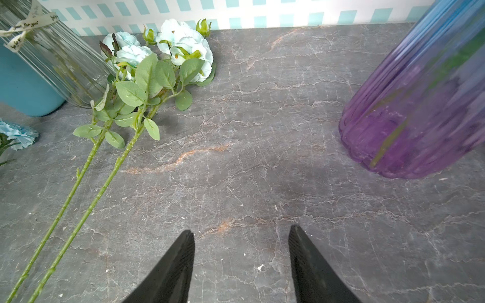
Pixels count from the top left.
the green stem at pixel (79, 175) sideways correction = left: 10 in
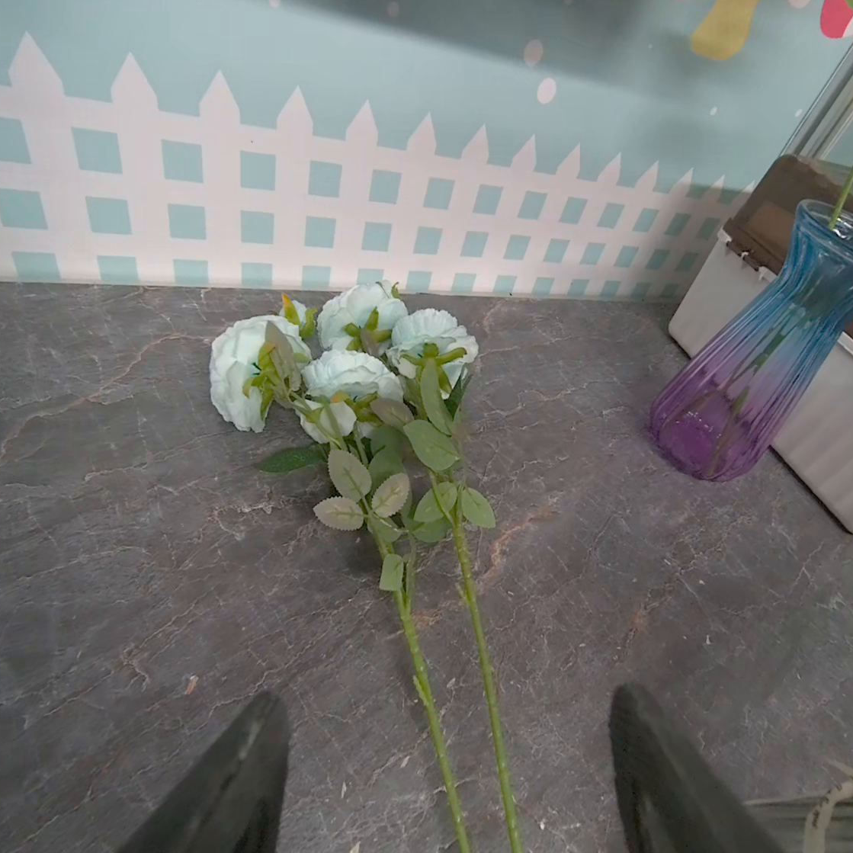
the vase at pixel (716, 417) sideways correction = right: 10 in
